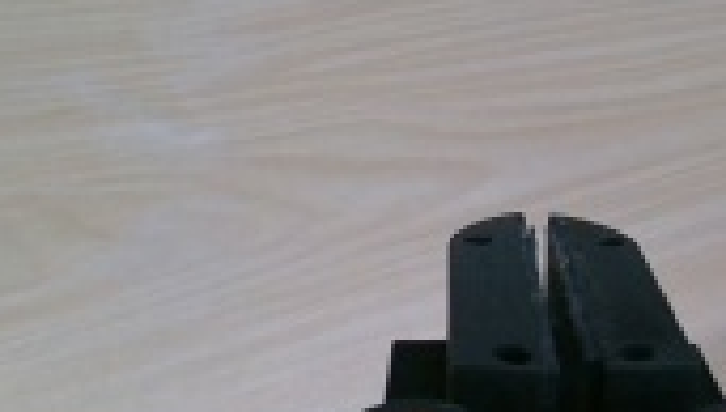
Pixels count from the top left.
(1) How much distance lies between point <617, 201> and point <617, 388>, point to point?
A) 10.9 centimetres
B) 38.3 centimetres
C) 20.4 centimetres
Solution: C)
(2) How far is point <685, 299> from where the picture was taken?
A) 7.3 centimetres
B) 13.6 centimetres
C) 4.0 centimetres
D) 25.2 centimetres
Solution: D)
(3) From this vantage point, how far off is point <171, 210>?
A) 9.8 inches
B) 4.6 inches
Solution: A)
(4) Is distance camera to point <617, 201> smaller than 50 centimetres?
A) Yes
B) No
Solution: A)
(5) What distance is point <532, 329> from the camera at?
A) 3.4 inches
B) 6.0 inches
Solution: A)
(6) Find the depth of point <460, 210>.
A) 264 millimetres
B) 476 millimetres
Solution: A)
